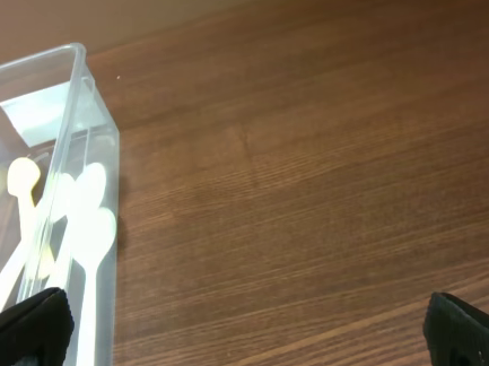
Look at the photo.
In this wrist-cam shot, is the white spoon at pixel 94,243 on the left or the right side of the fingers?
left

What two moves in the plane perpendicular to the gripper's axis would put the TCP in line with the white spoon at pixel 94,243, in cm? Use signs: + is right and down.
-12.0, 9.6

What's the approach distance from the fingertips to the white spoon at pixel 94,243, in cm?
16.4

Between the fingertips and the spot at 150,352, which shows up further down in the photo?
the spot at 150,352

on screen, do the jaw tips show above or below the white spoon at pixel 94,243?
below

